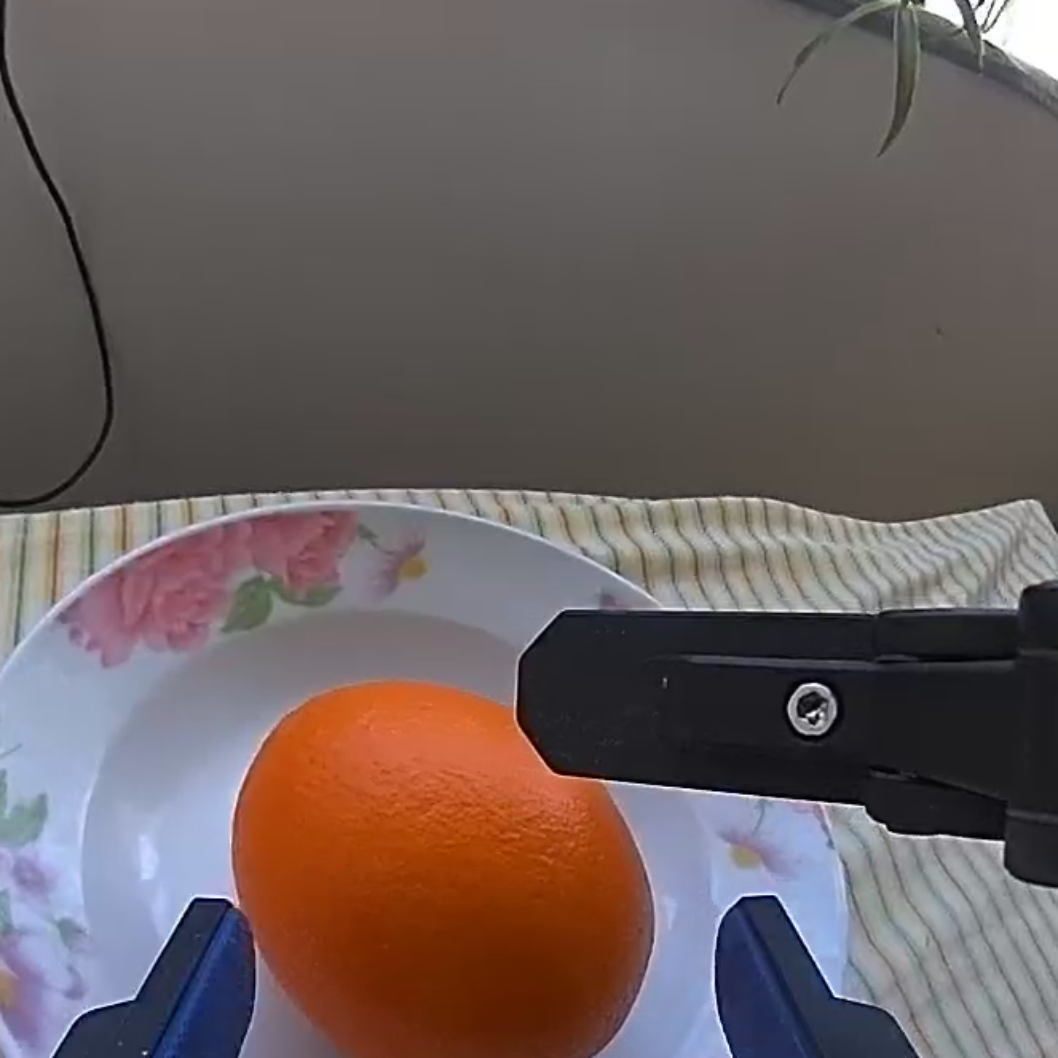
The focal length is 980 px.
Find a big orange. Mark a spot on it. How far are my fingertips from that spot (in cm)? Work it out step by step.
Where the fingertips would meet: at (490, 920), depth ≈ 13.1 cm
Big orange: at (450, 902), depth ≈ 12.9 cm
Ahead = object depth − fingertip depth = 12.9 − 13.1 = -0.2 cm
Right of the fingertips ≈ -0.5 cm
Down from the fingertips ≈ -0.3 cm
Distance = √(ahead² + right² + down²) = √((-0.2)² + (-0.5)² + (-0.3)²) = 0.6 cm
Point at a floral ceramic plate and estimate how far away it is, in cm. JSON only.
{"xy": [106, 758], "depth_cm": 18.7}
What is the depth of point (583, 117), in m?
0.393
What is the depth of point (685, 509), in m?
0.315
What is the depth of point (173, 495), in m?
0.488
